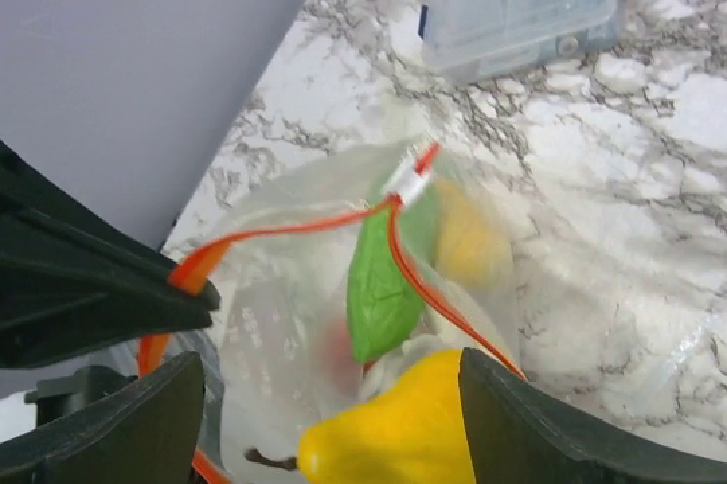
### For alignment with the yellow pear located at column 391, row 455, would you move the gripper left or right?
Right.

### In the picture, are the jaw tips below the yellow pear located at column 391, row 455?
No.

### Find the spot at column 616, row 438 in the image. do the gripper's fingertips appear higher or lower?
Higher.

